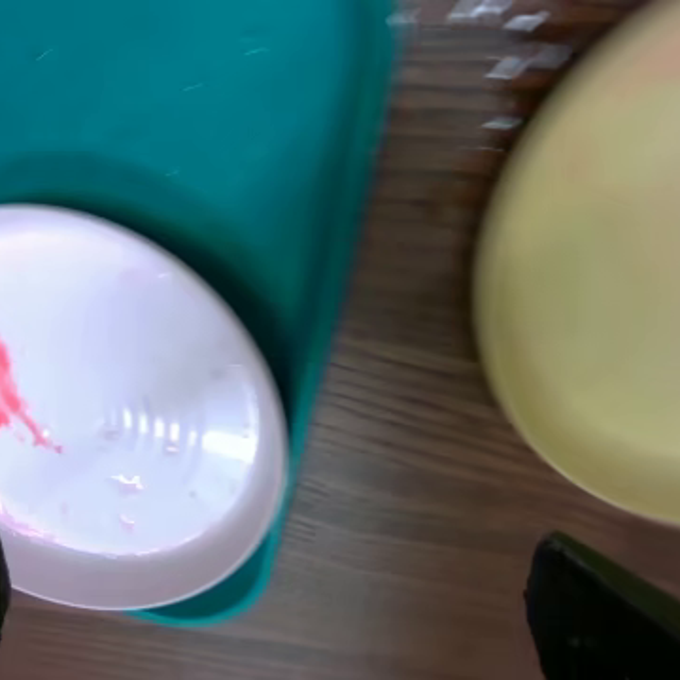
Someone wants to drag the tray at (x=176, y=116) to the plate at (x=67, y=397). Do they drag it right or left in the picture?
left
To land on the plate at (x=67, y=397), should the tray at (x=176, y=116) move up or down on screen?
down
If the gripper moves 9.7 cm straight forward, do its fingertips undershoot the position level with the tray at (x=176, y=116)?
yes
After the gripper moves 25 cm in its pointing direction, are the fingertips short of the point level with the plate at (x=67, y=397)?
no
